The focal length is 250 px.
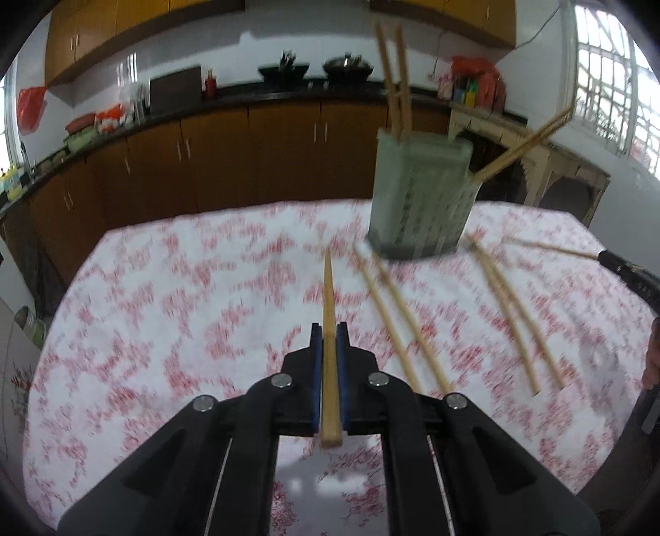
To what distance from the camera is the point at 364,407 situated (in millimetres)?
69

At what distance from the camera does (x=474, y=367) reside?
7.84 inches

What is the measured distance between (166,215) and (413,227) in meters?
1.589

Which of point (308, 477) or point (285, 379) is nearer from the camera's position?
point (285, 379)

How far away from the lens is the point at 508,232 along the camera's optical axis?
1.262 feet

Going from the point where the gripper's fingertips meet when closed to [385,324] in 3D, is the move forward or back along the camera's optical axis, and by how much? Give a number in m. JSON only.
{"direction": "forward", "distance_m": 0.107}

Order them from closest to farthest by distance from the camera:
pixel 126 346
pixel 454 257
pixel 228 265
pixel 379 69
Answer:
pixel 126 346
pixel 228 265
pixel 454 257
pixel 379 69

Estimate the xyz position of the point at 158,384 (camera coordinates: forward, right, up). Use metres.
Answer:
(0.173, -0.154, -0.104)

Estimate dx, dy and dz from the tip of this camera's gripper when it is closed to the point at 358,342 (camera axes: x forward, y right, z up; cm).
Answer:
(9.3, 2.7, -3.2)

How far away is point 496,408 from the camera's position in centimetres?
16.4

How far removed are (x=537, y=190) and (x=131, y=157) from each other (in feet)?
6.677

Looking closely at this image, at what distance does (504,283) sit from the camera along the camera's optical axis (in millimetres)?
282

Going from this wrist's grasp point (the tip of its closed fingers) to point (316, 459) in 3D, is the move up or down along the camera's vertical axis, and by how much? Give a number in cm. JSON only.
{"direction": "down", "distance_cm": 10.2}

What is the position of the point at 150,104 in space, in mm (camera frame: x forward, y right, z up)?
(1200, -1305, 1197)

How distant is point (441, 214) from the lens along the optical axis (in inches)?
10.67

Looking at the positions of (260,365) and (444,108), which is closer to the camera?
(260,365)

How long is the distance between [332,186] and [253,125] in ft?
1.964

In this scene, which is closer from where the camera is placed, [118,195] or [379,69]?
[118,195]

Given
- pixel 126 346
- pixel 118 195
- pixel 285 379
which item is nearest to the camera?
pixel 285 379

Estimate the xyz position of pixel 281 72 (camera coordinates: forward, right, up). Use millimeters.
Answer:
(1073, -267, 1089)

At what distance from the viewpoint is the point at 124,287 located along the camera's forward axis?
0.833 ft

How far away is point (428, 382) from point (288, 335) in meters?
0.133

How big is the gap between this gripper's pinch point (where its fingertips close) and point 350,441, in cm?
9.7

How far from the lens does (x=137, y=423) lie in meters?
0.139

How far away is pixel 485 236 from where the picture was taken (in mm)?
367

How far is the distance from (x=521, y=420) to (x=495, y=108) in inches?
85.69

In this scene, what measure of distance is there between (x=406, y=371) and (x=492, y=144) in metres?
1.798
